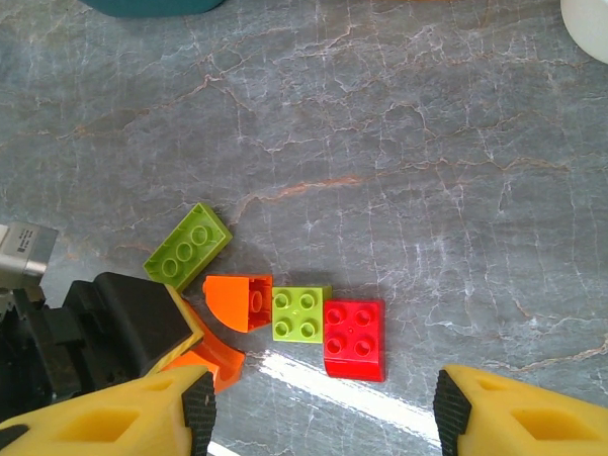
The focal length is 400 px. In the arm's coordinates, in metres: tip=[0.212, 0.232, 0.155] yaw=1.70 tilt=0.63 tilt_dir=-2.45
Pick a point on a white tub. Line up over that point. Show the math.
White tub: at (603, 22)
Spot straight below the gripper: (412, 311)
Gap right in the picture ~ 0.086 m
Gap up in the picture ~ 0.126 m
Picture right, in the arm's axes = (cos(yaw), sin(yaw)) = (cos(1.70), sin(1.70)) = (-0.129, 0.992)
Picture up, in the arm's axes = (-sin(yaw), cos(yaw)) = (-0.992, -0.129)
Move = gap right * picture right + gap up * picture up = 0.086 * (-0.129, 0.992) + 0.126 * (-0.992, -0.129) = (-0.136, 0.069) m
Target = tip + move = (0.212, 0.232) + (-0.136, 0.069) = (0.076, 0.301) m
Length of the move = sqrt((-0.136)**2 + 0.069**2) = 0.153 m
Lined up to begin with (within 0.02 m)? 0.153 >= 0.02, so no
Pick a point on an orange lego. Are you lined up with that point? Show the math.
Orange lego: at (239, 300)
Spot straight below the gripper: (412, 311)
Gap right in the picture ~ -0.093 m
Gap up in the picture ~ 0.006 m
Picture right, in the arm's axes = (cos(yaw), sin(yaw)) = (cos(1.70), sin(1.70)) = (-0.129, 0.992)
Picture up, in the arm's axes = (-sin(yaw), cos(yaw)) = (-0.992, -0.129)
Move = gap right * picture right + gap up * picture up = -0.093 * (-0.129, 0.992) + 0.006 * (-0.992, -0.129) = (0.006, -0.093) m
Target = tip + move = (0.212, 0.232) + (0.006, -0.093) = (0.218, 0.139) m
Length of the move = sqrt(0.006**2 + (-0.093)**2) = 0.093 m
Lined up (within 0.02 m)? 0.093 >= 0.02, so no
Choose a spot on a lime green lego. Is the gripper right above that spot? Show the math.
Lime green lego: at (200, 237)
Spot straight below the gripper: (412, 311)
Gap right in the picture ~ -0.137 m
Gap up in the picture ~ 0.045 m
Picture right, in the arm's axes = (cos(yaw), sin(yaw)) = (cos(1.70), sin(1.70)) = (-0.129, 0.992)
Picture up, in the arm's axes = (-sin(yaw), cos(yaw)) = (-0.992, -0.129)
Move = gap right * picture right + gap up * picture up = -0.137 * (-0.129, 0.992) + 0.045 * (-0.992, -0.129) = (-0.027, -0.142) m
Target = tip + move = (0.212, 0.232) + (-0.027, -0.142) = (0.185, 0.090) m
Length of the move = sqrt((-0.027)**2 + (-0.142)**2) = 0.145 m
Lined up (within 0.02 m)? 0.145 >= 0.02, so no
